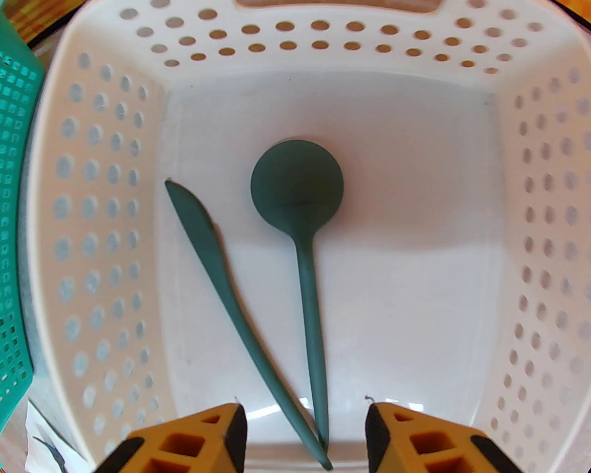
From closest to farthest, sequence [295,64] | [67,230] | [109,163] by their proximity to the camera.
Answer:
[67,230] < [109,163] < [295,64]

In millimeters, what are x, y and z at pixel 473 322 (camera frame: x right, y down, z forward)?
(95, 37, 147)

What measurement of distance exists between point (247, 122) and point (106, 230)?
8.4cm

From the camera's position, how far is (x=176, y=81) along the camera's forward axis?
0.135 metres

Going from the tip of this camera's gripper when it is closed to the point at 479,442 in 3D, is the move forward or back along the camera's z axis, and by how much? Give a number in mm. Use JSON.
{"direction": "back", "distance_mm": 32}

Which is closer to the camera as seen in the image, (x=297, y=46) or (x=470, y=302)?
(x=297, y=46)

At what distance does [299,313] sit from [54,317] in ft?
0.369

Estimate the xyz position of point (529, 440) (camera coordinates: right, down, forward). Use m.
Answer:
(0.119, 0.096, 0.100)

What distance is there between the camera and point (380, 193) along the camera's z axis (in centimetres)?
14.3

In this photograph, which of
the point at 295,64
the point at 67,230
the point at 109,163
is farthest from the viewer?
the point at 295,64

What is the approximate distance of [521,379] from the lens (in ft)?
0.400

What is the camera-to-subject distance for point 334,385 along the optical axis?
0.156m

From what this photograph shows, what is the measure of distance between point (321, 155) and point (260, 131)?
0.111ft

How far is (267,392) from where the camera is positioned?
0.520 feet

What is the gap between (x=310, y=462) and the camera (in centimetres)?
16.3

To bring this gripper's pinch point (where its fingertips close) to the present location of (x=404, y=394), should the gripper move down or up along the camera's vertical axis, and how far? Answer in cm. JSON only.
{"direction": "down", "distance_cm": 3.0}

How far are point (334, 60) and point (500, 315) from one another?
0.163 meters

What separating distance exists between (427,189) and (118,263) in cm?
14.7

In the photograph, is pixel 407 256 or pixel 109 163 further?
pixel 407 256

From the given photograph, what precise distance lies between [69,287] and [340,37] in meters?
0.148

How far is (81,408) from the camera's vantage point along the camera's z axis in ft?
0.270

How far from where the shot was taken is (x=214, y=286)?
5.95 inches

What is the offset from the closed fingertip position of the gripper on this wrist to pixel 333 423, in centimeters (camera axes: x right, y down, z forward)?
(1.7, 4.8, 6.9)

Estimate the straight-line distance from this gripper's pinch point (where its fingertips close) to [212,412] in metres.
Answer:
0.030

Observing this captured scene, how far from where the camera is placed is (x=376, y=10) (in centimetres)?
8.8

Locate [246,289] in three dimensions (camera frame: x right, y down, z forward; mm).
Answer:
(-26, 17, 152)

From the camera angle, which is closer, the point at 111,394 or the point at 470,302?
the point at 111,394
